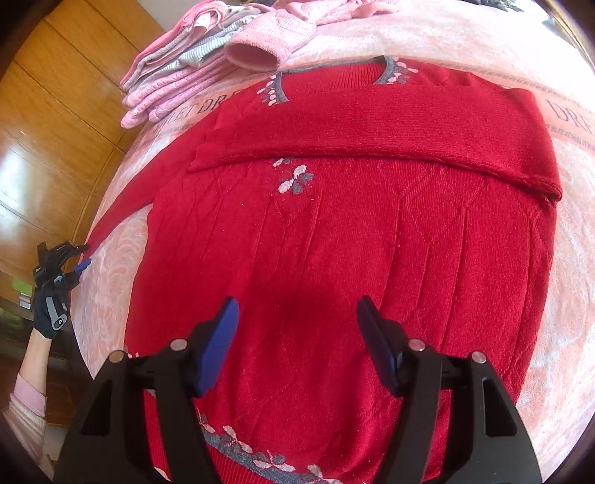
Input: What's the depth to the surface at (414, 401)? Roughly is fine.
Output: 5cm
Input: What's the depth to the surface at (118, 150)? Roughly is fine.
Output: 120cm
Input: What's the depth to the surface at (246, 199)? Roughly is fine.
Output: 20cm
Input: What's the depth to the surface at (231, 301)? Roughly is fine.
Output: 11cm
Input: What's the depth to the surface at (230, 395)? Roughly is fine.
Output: 14cm
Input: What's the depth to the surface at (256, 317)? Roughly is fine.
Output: 16cm
